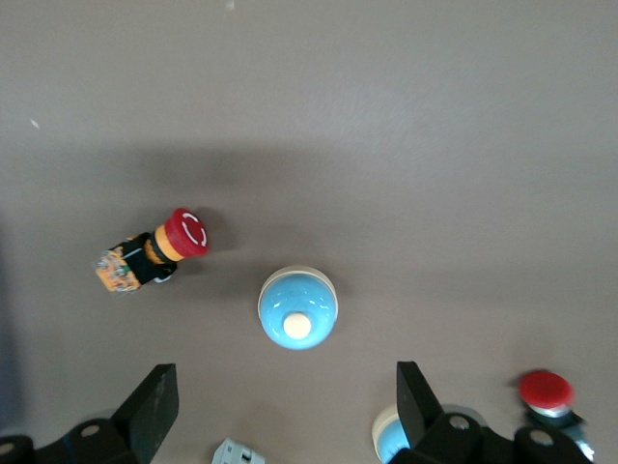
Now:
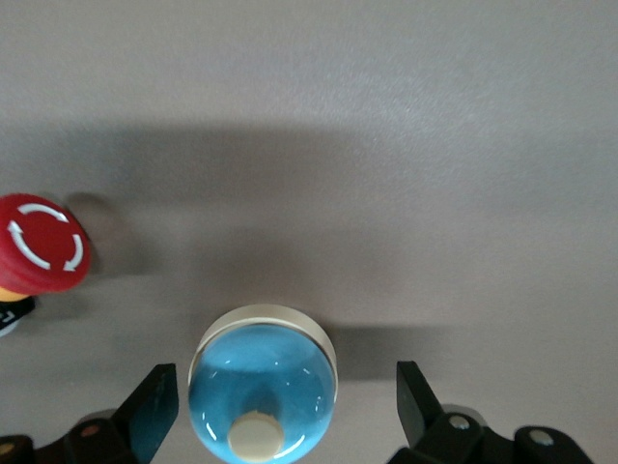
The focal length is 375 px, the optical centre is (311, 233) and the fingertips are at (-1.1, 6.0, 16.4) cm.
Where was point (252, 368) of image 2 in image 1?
[293, 295]
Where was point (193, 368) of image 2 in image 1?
[261, 297]
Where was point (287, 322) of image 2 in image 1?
[311, 273]
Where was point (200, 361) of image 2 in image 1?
[265, 292]
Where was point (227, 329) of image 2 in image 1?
[279, 277]
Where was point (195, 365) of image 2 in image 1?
[262, 295]
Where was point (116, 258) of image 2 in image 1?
[219, 241]
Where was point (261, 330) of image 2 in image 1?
[297, 276]
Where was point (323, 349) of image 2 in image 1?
[329, 287]
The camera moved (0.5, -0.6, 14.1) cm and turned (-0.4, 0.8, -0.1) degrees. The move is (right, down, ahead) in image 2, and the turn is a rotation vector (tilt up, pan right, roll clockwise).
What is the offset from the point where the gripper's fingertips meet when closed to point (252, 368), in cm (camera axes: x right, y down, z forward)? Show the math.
In image 1: (293, 295)
Lens distortion: small
Corrected for the turn = (293, 295) rotated by (0.4, -0.8, 0.1) degrees = (288, 292)
Shift in y = 292 − 368 = -76 px
Pixels from centre = 292 − 233 = 59 px
Depth = (focal length × move down − pixels from centre × move ahead) / shift = (375 × (-0.6) − 59 × 14.1) / (-76) = (-225 − 831.9) / (-76) = -1056.9 / (-76) = 13.9 cm
Right of the camera = (x − centre x) × depth / focal length = (252 − 311) × 13.9 / 375 = -2.2 cm
Down from the camera = (y − centre y) × depth / focal length = (368 − 233) × 13.9 / 375 = 5.0 cm
From the fingertips = (right, down, depth) − fingertips = (-2.2, 5.0, 13.9) − (-1.1, 6.0, 16.4) = (-1.1, -1.0, -2.5) cm
Between the fingers? maybe
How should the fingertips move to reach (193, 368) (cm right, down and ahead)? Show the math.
In image 1: (261, 297)
Lens distortion: small
Corrected for the turn = (261, 297) rotated by (0.4, -0.8, 0.1) degrees = (256, 294)
Shift in y = 294 − 368 = -74 px
Pixels from centre = 294 − 233 = 61 px
Depth = (focal length × move down − pixels from centre × move ahead) / shift = (375 × (-0.6) − 61 × 14.1) / (-74) = (-225 − 860.1) / (-74) = -1085.1 / (-74) = 14.7 cm
Right of the camera = (x − centre x) × depth / focal length = (193 − 311) × 14.7 / 375 = -4.6 cm
Down from the camera = (y − centre y) × depth / focal length = (368 − 233) × 14.7 / 375 = 5.3 cm
From the fingertips = (right, down, depth) − fingertips = (-4.6, 5.3, 14.7) − (-1.1, 6.0, 16.4) = (-3.5, -0.7, -1.7) cm
Between the fingers? maybe
